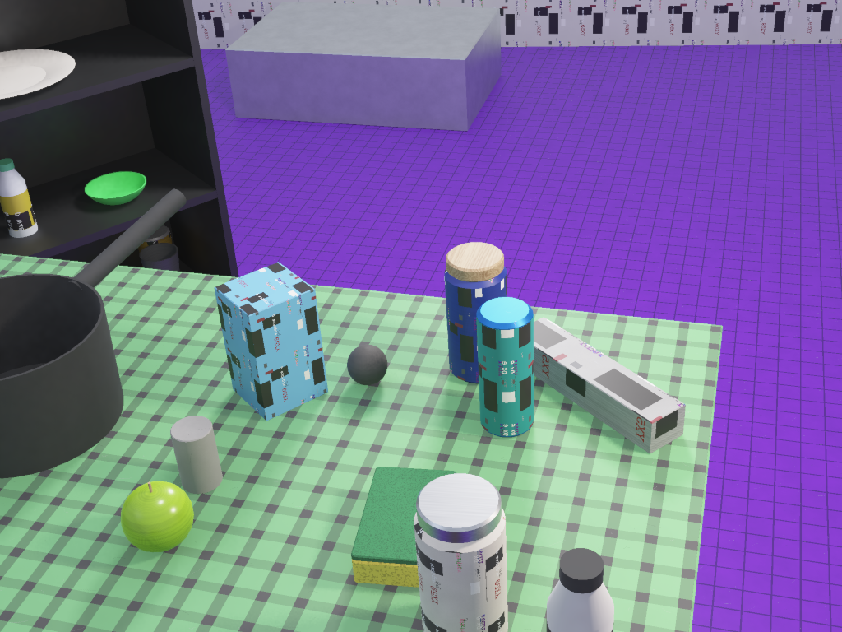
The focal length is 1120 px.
Please report the distance between the lens and the sponge at <390, 527>.
about 952 mm

what depth is the point at <753, 281> at
about 2885 mm

How far does the camera sit from the point at <597, 361>?
about 1129 mm

How far is the jar at <464, 295> from where the picture was taken?
about 1109 mm

What's the depth to the ball at <367, 364>?
about 1155 mm

Give an estimate of the distance between the sponge at <390, 527> and the point at <321, 312>.
about 412 mm

From this vantage point, how far off is the cylinder at <196, 454>?
about 1026 mm

